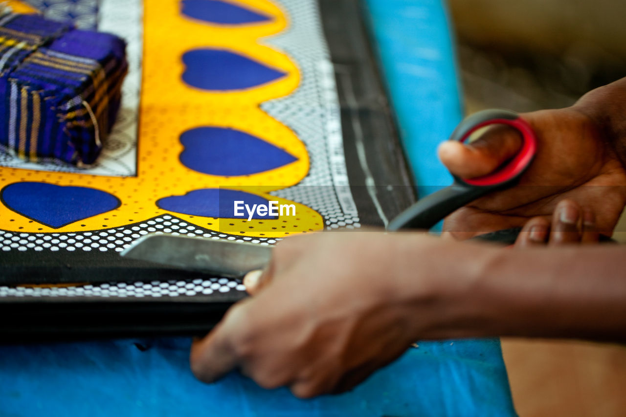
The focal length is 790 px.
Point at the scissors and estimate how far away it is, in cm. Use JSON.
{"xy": [406, 219], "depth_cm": 41.1}
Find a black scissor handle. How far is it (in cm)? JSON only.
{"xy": [476, 185], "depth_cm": 41.1}
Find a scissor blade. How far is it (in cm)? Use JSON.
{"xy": [201, 254], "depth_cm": 39.4}
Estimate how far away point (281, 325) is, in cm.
32.1
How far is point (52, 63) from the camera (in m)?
0.486
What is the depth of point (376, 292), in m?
0.313
